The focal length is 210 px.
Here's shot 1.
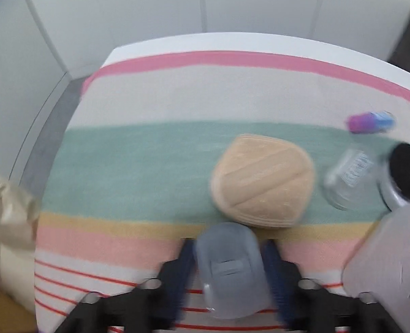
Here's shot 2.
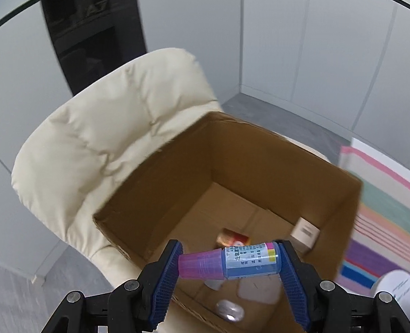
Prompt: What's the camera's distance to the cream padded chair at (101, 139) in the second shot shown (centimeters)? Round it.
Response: 39 cm from the camera.

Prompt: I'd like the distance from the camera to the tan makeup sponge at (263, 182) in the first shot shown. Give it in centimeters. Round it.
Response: Estimated at 12 cm.

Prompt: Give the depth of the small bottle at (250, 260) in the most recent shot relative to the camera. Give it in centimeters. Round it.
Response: Roughly 10 cm.

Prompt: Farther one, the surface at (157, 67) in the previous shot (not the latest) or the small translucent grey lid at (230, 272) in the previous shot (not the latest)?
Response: the surface at (157, 67) in the previous shot (not the latest)

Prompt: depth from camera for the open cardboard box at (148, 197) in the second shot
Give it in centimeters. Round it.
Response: About 35 cm.

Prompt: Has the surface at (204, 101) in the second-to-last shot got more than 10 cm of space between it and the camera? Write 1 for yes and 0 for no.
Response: 1

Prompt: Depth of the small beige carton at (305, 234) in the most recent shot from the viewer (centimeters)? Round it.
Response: Somewhere near 37 cm.

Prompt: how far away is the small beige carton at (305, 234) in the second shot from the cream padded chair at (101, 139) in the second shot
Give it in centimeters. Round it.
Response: That's roughly 46 cm.

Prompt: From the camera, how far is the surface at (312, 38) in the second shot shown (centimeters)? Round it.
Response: Approximately 93 cm.

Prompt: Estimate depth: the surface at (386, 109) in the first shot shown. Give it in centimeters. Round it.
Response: Around 17 cm.

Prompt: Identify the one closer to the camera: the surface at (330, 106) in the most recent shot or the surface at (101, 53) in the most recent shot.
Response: The surface at (101, 53) in the most recent shot sits closer.

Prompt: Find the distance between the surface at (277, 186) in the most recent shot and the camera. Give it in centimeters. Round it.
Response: 39 cm.

